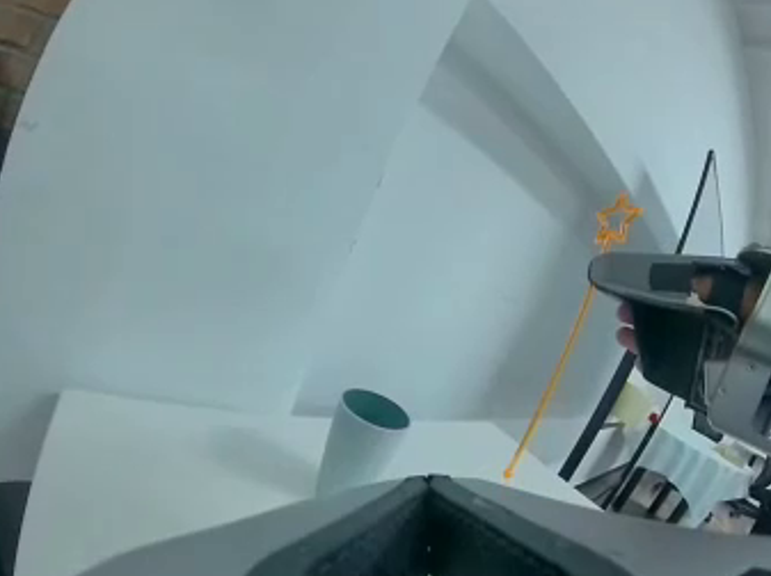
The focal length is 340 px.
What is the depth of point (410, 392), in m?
0.839
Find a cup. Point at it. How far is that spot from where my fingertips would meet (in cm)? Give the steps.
Where the fingertips would meet: at (438, 476), depth ≈ 11.0 cm
Cup: at (362, 437), depth ≈ 31.4 cm
Ahead = object depth − fingertip depth = 31.4 − 11.0 = 20.4 cm
Right of the fingertips ≈ -5.7 cm
Down from the fingertips ≈ 6.1 cm
Distance = √(ahead² + right² + down²) = √(20.4² + (-5.7)² + 6.1²) = 22.0 cm
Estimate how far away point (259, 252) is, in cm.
37.4
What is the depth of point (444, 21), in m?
0.376
